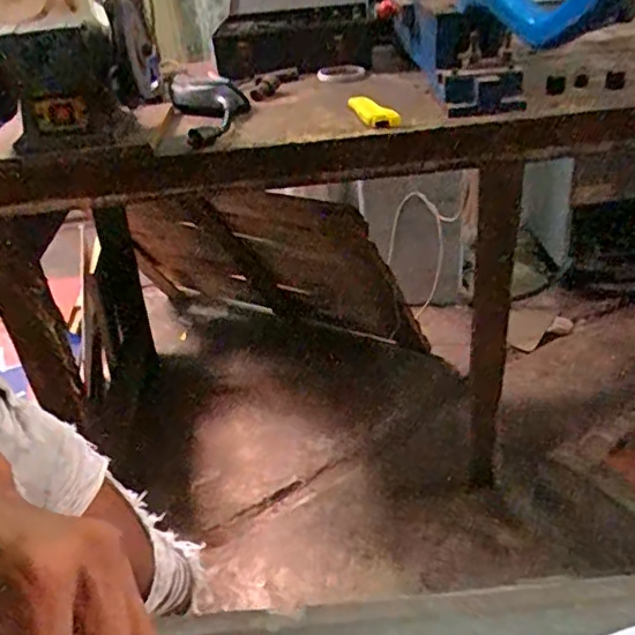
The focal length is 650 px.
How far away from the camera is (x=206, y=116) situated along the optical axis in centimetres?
100.9

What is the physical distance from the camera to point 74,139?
2.925ft

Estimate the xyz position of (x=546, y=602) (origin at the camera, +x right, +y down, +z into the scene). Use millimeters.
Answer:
(101, 126, 286)

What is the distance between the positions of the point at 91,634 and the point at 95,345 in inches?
54.88

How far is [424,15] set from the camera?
1010mm

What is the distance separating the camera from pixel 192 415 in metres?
1.598

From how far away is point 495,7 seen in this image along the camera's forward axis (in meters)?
0.787

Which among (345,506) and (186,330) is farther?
(186,330)

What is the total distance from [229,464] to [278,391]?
217 mm

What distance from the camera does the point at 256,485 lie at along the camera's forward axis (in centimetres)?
144.3

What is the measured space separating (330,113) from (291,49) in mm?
359

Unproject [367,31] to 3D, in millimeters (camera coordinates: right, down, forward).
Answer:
(93, -528, 1198)

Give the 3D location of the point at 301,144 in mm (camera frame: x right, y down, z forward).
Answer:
(-22, -246, 923)

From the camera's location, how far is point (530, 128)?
0.855 meters

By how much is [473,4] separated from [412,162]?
21.5 cm

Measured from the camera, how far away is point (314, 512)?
1.371 metres

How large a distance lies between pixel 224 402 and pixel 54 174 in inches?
32.35

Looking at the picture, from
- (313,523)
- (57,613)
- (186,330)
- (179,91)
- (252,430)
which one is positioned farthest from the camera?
(186,330)

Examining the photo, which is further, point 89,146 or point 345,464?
point 345,464

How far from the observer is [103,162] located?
906mm

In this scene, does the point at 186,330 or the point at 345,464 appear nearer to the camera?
the point at 345,464

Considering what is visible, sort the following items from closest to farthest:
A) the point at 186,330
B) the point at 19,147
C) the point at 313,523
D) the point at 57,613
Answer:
the point at 57,613 < the point at 19,147 < the point at 313,523 < the point at 186,330

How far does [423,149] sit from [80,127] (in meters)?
0.471
